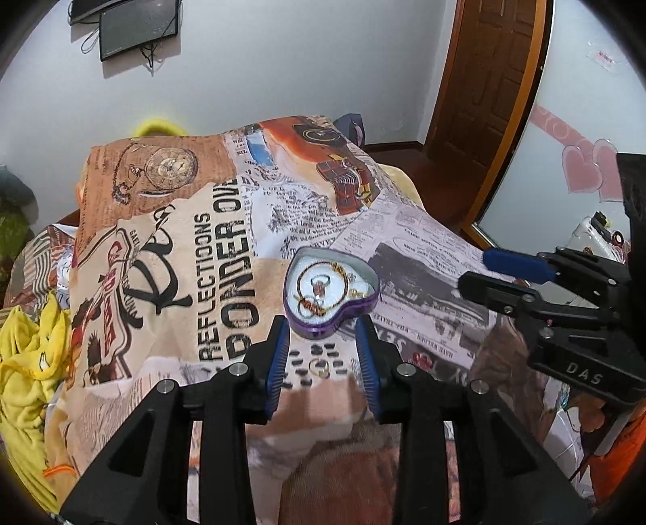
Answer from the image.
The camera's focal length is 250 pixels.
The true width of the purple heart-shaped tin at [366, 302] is 96 mm.
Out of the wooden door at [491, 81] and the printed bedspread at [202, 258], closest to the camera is the printed bedspread.
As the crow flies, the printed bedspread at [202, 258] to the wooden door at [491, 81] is 2004 mm.
